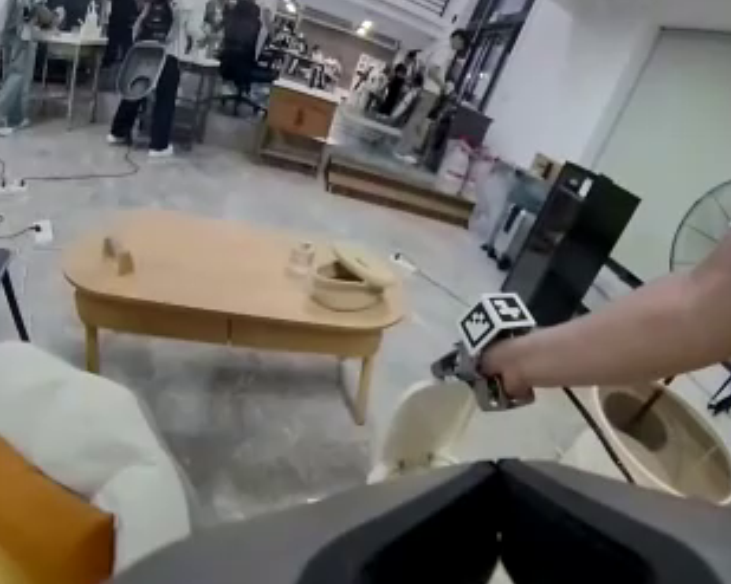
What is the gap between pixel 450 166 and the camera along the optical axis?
3652 mm

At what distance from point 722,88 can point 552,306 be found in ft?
7.109

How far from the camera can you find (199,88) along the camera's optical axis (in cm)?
300.0

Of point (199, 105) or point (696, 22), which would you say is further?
point (199, 105)

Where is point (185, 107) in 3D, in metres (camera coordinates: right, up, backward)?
(-1.715, 1.630, -3.100)

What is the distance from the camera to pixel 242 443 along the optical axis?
1.083 m

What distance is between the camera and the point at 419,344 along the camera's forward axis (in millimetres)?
1707

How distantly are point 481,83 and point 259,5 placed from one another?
3.634 meters

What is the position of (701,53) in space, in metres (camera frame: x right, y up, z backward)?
(2.486, 1.992, -1.661)

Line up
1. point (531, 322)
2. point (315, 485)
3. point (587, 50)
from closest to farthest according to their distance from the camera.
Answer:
point (531, 322) < point (315, 485) < point (587, 50)

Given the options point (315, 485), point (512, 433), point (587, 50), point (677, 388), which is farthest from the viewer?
point (587, 50)

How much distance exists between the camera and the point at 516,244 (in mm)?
2604

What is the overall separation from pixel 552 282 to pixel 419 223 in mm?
1482

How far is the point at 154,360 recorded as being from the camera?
4.132 ft

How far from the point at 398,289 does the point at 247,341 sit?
48.3 cm

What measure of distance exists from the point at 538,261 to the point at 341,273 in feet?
4.961

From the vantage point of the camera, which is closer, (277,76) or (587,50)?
(587,50)

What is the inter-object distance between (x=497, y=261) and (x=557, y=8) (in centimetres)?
347.8

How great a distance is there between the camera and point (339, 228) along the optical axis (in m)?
2.638

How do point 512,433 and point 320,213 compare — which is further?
point 320,213

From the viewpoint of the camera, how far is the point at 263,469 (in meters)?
1.025

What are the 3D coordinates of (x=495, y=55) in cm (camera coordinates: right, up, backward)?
(187.1, 388.5, -487.3)

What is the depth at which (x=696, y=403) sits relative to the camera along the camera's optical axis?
141.2 cm
